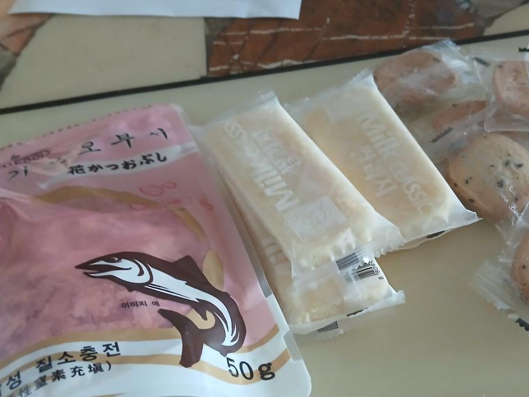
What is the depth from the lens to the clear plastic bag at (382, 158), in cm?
33.4
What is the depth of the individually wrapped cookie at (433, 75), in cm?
37.1
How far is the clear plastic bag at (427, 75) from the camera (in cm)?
37.1
